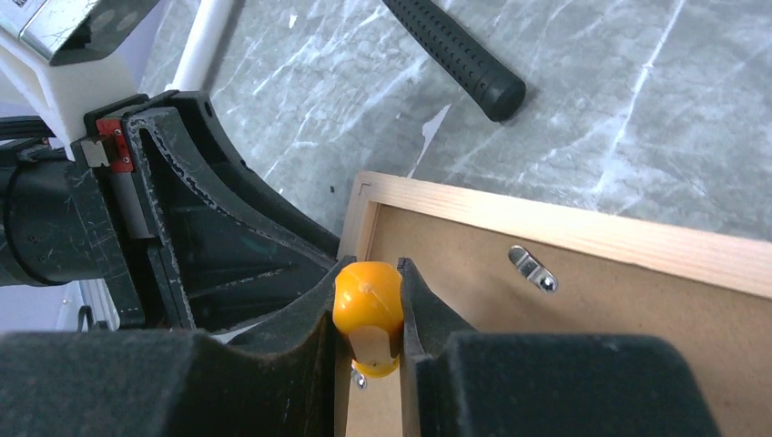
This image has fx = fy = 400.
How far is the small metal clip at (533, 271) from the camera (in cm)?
14.8
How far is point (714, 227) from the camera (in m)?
0.128
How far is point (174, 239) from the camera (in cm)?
15.9
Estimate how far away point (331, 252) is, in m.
0.215
